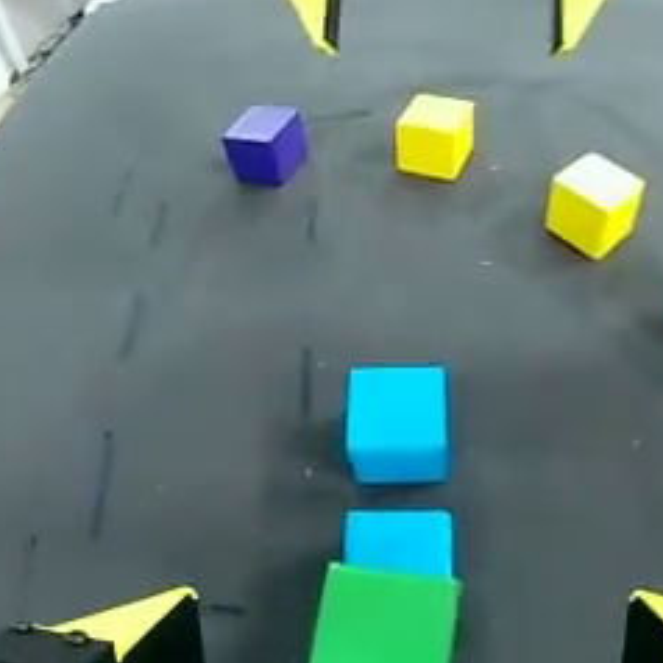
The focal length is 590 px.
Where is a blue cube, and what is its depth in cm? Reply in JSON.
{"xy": [394, 408], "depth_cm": 18.5}
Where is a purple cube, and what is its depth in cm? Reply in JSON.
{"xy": [263, 143], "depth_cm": 26.5}
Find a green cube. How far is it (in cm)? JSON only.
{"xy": [388, 625], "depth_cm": 12.4}
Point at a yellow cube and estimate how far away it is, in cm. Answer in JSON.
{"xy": [591, 213], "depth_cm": 23.3}
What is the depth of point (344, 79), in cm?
34.4
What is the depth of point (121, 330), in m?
0.25
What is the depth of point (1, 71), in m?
2.00
